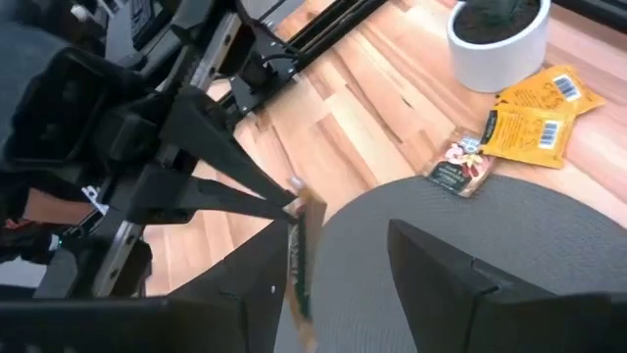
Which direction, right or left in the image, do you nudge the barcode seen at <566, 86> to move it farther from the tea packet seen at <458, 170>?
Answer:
Right
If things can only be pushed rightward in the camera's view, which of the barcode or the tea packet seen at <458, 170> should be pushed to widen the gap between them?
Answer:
The barcode
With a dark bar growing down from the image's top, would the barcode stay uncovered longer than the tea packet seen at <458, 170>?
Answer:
No
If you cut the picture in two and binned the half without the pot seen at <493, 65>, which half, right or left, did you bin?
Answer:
Left
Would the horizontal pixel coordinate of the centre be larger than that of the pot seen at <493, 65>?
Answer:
No
